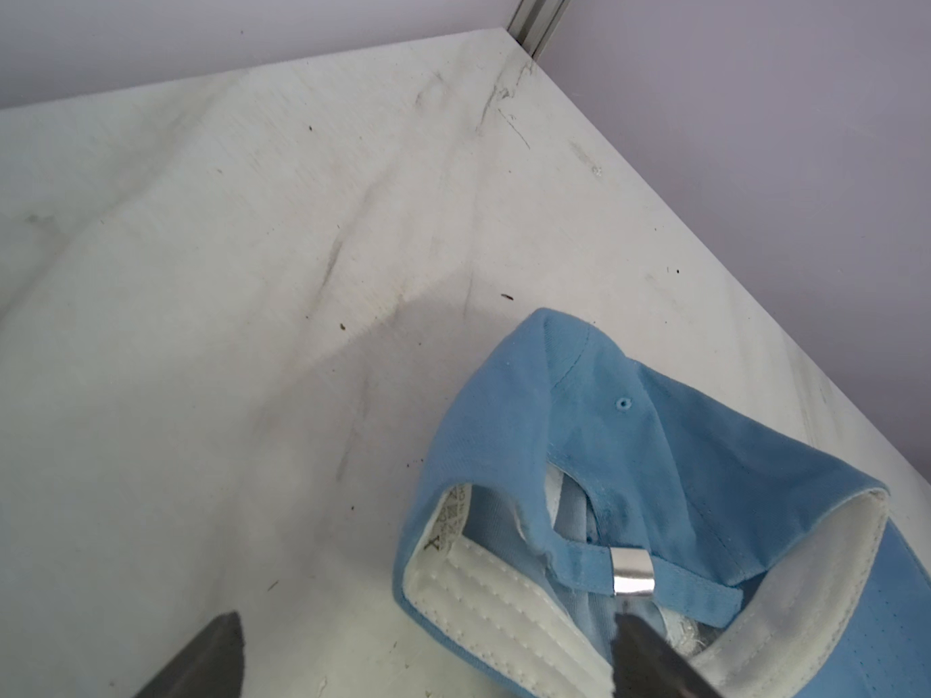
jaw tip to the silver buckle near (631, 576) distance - 13 cm.
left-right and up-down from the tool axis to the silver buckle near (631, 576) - 9 cm right, 7 cm down.
